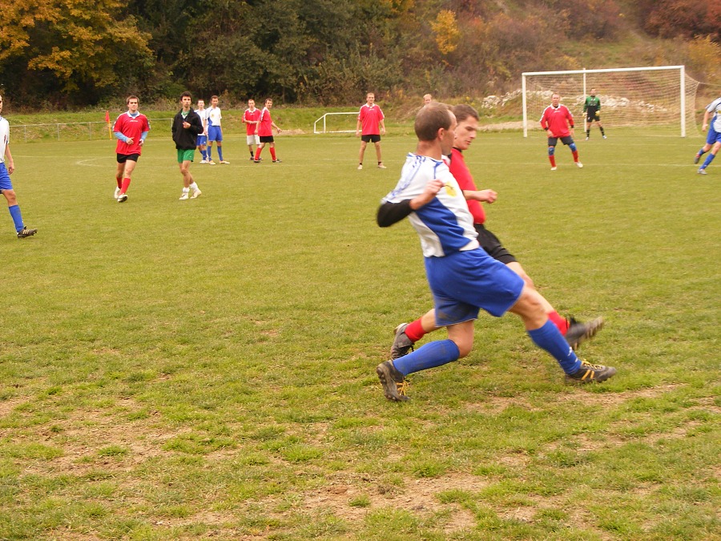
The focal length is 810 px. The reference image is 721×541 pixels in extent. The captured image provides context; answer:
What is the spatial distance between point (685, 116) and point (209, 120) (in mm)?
18773

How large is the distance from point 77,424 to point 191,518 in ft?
5.26

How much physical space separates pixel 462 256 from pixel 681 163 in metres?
16.7

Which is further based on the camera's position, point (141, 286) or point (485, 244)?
point (141, 286)

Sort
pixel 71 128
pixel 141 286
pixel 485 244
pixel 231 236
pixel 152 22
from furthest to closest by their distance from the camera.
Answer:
pixel 152 22
pixel 71 128
pixel 231 236
pixel 141 286
pixel 485 244

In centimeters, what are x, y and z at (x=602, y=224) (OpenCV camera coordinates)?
(340, -65, 1144)

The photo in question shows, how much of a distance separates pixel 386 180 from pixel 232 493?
1489cm

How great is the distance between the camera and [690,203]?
13.0 m

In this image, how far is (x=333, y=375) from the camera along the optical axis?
18.8 feet

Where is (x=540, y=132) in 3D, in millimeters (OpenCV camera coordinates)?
(8069, -6182, 36406)

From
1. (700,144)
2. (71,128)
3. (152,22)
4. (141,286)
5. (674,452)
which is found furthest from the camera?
(152,22)

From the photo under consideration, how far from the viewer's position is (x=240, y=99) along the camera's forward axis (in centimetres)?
5494

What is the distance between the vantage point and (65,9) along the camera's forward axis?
47031 millimetres

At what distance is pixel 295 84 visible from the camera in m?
55.3

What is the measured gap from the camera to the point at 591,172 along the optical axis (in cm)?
1833

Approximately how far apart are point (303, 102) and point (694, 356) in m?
51.3

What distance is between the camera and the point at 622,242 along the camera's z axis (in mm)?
10047

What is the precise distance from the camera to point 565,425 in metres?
4.60

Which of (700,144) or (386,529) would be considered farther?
(700,144)

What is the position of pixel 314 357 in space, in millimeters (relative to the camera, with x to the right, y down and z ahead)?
(-350, 664, 6172)

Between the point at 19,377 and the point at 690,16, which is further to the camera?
the point at 690,16

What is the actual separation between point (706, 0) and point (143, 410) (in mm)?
65576

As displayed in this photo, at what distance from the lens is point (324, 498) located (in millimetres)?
3838
